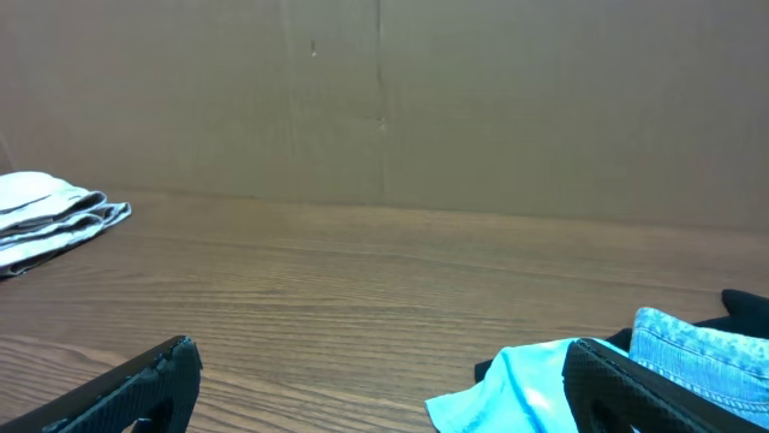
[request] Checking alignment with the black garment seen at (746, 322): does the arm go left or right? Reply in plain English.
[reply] Horizontally, the black garment seen at (746, 322) is offset from the gripper to the right.
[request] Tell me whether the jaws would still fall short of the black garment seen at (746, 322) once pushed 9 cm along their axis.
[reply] yes
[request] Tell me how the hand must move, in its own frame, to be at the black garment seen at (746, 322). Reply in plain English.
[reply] Measured from the fingertips in the gripper's frame, the black garment seen at (746, 322) lies 34.2 cm to the right, 17.2 cm down and 22.0 cm forward.
